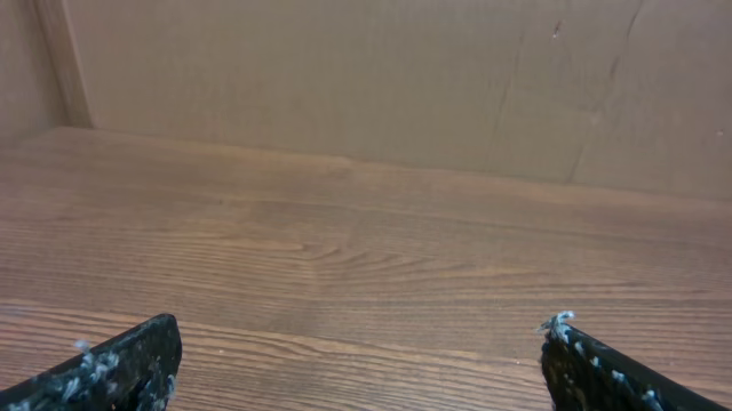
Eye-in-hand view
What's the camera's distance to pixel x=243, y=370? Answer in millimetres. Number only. 269
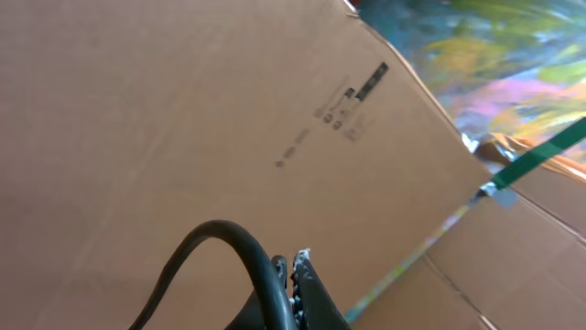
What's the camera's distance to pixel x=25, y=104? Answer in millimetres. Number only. 286
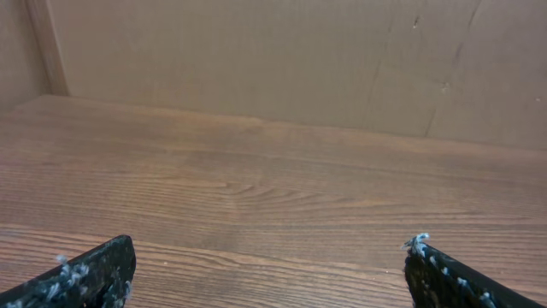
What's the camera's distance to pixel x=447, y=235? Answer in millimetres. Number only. 354
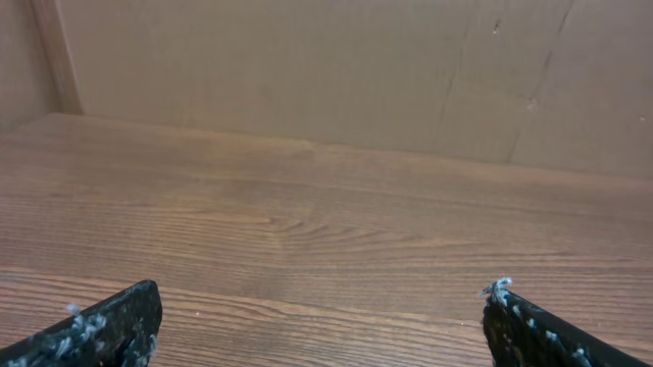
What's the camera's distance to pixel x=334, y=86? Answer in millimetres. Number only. 580
